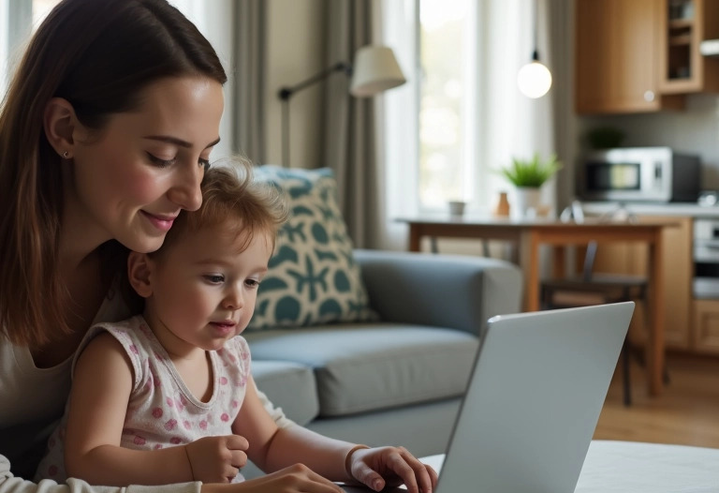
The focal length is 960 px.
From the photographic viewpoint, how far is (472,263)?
9.95 ft

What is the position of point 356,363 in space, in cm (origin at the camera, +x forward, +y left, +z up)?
(257, 1, -31)

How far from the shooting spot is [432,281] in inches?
122

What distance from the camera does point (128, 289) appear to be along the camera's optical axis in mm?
1239

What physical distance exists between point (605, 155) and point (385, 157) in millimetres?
1861

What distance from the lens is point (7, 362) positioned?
1.06 meters

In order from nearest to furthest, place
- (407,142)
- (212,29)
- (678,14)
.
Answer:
1. (212,29)
2. (407,142)
3. (678,14)

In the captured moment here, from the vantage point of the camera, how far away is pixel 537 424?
861mm

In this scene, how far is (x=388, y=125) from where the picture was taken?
468 centimetres

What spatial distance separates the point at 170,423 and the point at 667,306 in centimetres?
468

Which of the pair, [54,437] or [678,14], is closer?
[54,437]

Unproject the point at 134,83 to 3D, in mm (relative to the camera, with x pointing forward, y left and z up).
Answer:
(1032, 244, 176)

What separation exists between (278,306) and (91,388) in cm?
184

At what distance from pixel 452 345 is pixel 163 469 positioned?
6.20 ft

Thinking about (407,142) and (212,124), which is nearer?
(212,124)

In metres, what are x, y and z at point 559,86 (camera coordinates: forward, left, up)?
(5.79, -1.20, 0.96)

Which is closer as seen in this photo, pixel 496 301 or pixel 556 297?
pixel 496 301

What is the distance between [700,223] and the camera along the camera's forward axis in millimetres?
5231

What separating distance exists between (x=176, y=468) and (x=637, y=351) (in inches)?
195

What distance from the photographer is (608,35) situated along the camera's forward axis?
5895 mm

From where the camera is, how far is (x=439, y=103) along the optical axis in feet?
18.0

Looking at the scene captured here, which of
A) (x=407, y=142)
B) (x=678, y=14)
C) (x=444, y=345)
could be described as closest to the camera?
(x=444, y=345)

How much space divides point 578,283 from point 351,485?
3281mm
